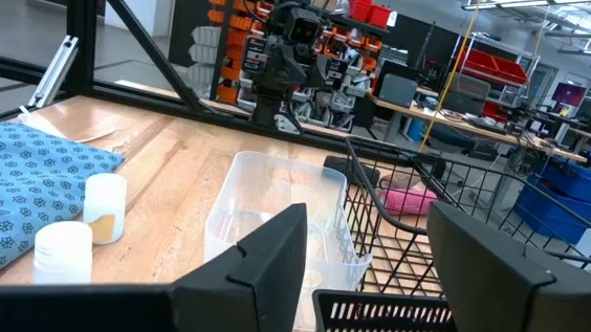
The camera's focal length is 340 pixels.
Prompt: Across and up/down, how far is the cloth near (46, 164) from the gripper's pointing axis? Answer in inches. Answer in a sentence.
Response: To line the gripper up with the cloth near (46, 164) in its own frame, it should move 12.8 inches to the left and 3.2 inches down.

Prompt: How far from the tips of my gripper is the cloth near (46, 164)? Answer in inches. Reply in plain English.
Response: Straight-line range from the fingertips to the cloth near (46, 164): 16.3 inches.

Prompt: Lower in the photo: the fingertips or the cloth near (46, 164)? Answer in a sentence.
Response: The fingertips are lower in the photo.

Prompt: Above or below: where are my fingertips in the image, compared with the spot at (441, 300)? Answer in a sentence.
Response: The fingertips appear above the spot at (441, 300) in the image.

